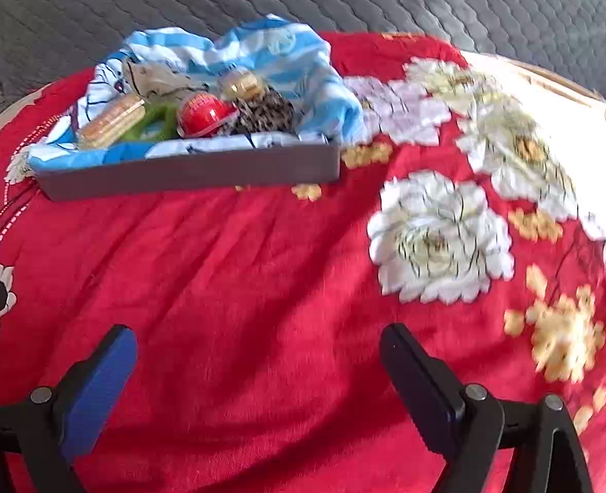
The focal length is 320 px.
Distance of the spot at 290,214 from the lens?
22.3 cm

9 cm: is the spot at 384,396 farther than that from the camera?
yes

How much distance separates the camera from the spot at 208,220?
22.2 cm

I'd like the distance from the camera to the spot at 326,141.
21.7 cm

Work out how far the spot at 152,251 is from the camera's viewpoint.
20.5 cm

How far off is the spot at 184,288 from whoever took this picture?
18.4 cm

